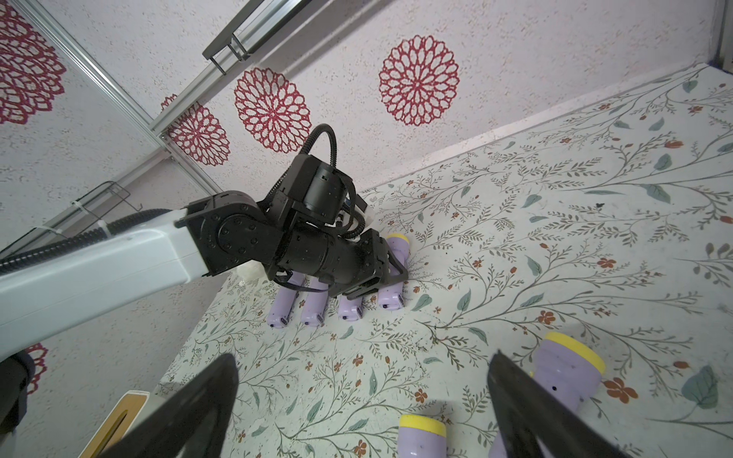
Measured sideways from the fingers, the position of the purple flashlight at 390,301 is 3.9 cm to the right.
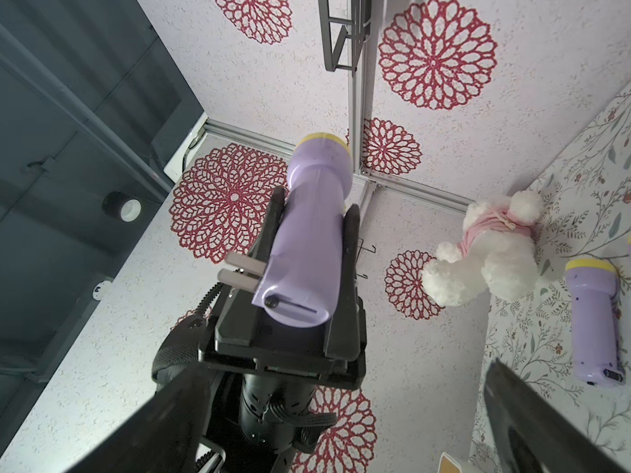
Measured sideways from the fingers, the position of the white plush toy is 21.8 cm to the right.
